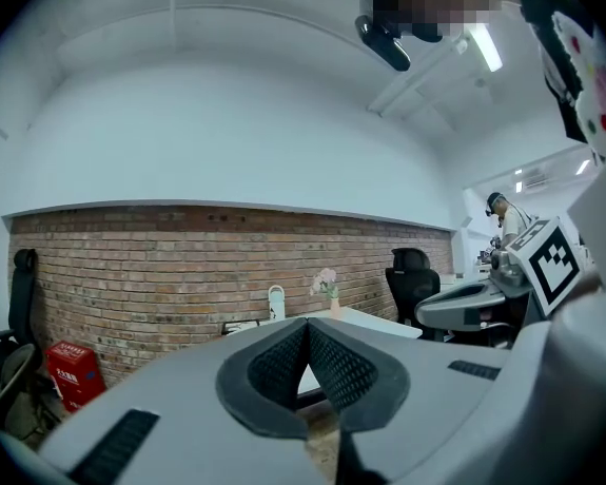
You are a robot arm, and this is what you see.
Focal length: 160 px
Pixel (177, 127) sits 69 cm from the camera.
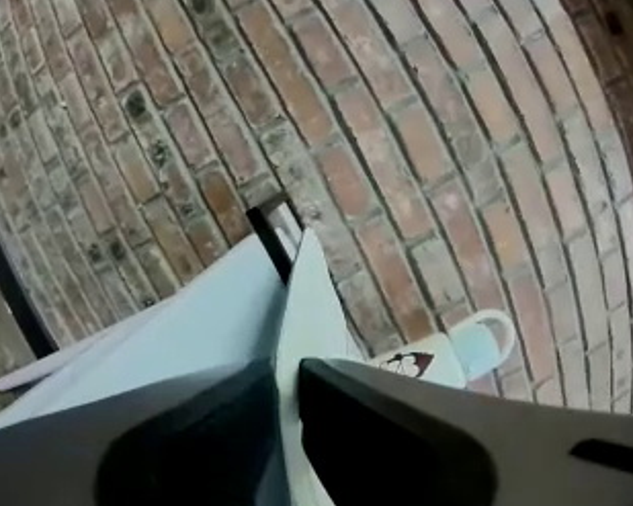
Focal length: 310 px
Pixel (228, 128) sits 41 cm from the camera.
